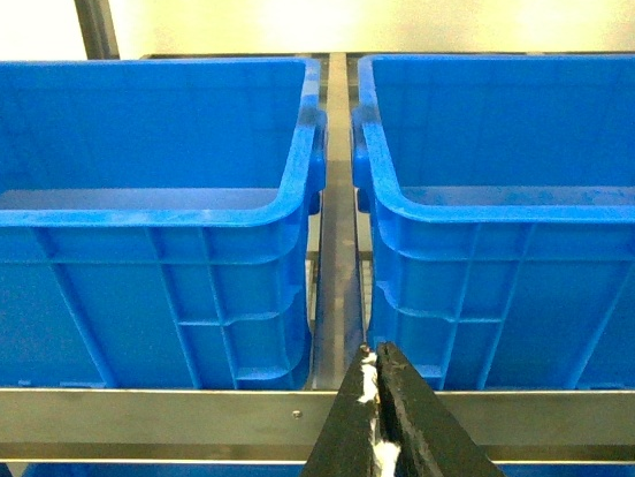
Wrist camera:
I want to know how far pixel (436,461) is from the camera.
(A) 41 mm
(B) 65 mm
B
So how far away from us is the metal bar at (338,257) in this picture?
(A) 875 mm
(B) 453 mm
B
Depth of pixel (454,105) from the viewer?
(A) 854 mm
(B) 313 mm
(C) 517 mm
C
Depth estimate for pixel (96,152), please.
(A) 298 mm
(B) 2026 mm
(C) 1070 mm
(D) 565 mm
D
Pixel (81,284) is how far from the camera?
(A) 276 mm
(B) 146 mm
A
